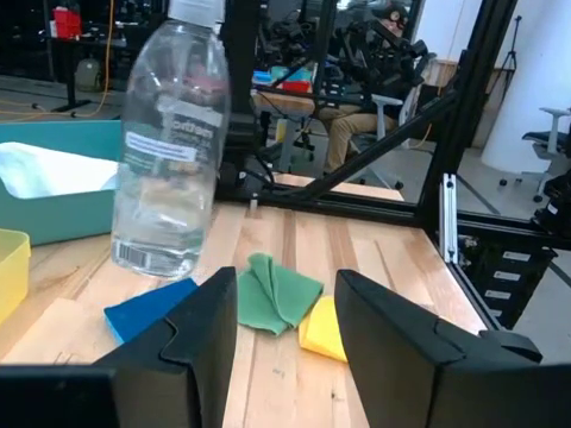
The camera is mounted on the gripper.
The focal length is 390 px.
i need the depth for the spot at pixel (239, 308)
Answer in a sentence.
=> Its depth is about 45.8 cm.
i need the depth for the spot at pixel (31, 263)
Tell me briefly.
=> Depth: 47.4 cm.
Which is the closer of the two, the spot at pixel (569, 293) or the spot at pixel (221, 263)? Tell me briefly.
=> Closer: the spot at pixel (221, 263)
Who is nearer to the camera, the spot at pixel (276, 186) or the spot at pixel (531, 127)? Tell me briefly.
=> The spot at pixel (276, 186), by the look of it.
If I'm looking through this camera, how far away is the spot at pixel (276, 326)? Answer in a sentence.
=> The camera is 43.1 cm from the spot at pixel (276, 326).
